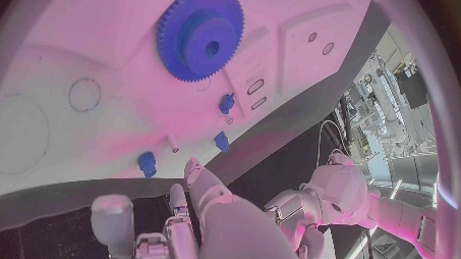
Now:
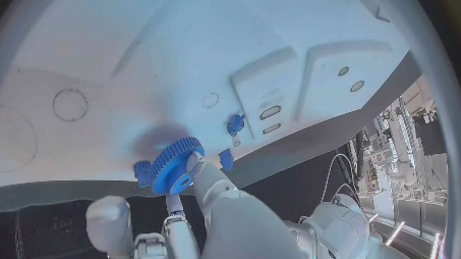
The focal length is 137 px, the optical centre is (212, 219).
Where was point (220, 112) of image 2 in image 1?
[212, 94]
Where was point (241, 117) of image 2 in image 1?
[231, 96]
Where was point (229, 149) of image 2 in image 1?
[223, 131]
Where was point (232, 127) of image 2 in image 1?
[224, 106]
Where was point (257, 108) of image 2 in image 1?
[244, 84]
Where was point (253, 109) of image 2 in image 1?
[241, 85]
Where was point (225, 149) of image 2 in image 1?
[219, 132]
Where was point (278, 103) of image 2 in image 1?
[261, 76]
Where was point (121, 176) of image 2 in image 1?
[128, 173]
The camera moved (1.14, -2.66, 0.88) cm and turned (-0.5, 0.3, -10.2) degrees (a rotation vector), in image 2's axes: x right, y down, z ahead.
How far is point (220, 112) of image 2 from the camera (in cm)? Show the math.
In image 1: (212, 94)
Lens distortion: too large to triangulate
Depth by eye: about 11.7 cm
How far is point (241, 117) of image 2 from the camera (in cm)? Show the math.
In image 1: (231, 96)
Lens distortion: too large to triangulate
Depth by eye: about 12.6 cm
